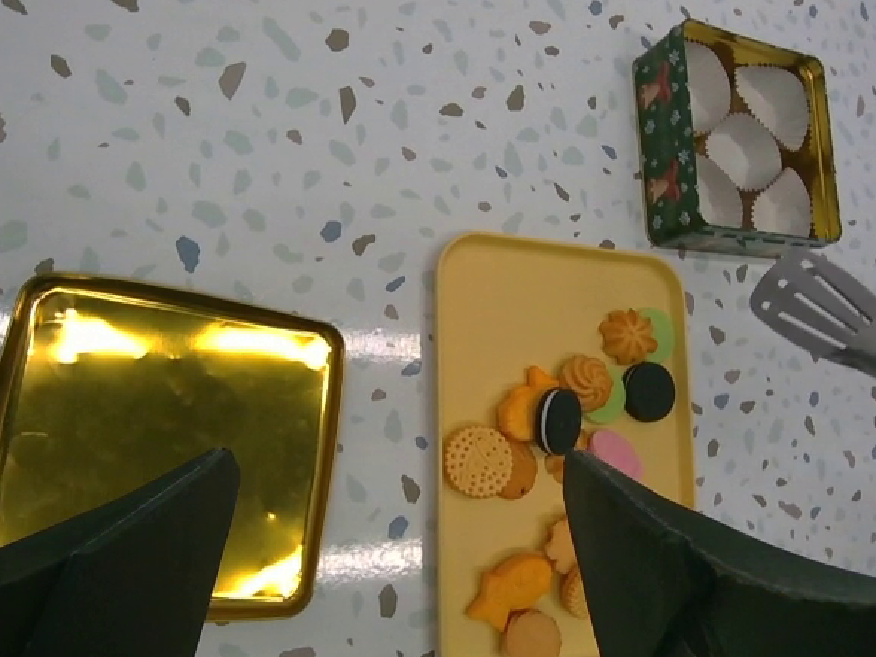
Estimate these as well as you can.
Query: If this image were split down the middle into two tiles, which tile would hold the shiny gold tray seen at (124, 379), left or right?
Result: Left
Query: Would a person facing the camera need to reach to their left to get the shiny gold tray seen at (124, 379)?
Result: No
